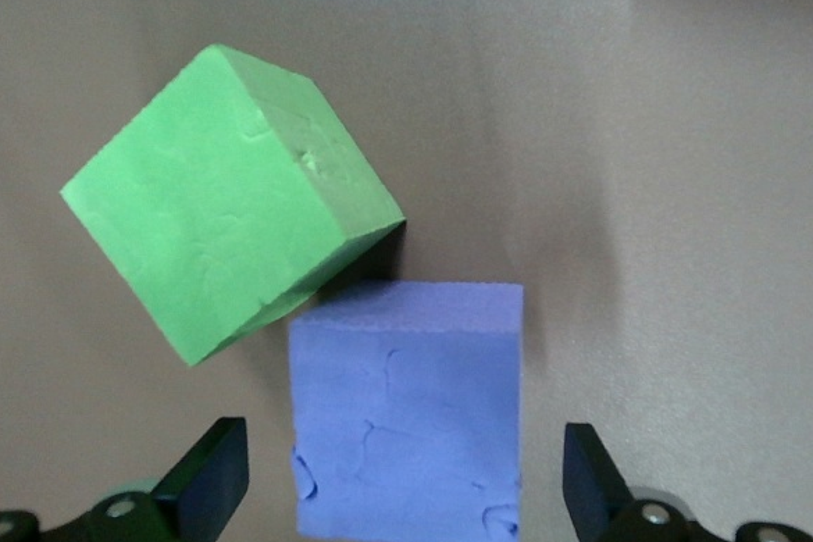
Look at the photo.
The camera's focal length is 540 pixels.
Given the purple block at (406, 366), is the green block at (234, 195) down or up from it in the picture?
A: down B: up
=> B
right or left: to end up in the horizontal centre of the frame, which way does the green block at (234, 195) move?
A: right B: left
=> A
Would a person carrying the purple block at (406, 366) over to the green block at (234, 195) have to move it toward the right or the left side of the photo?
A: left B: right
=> A
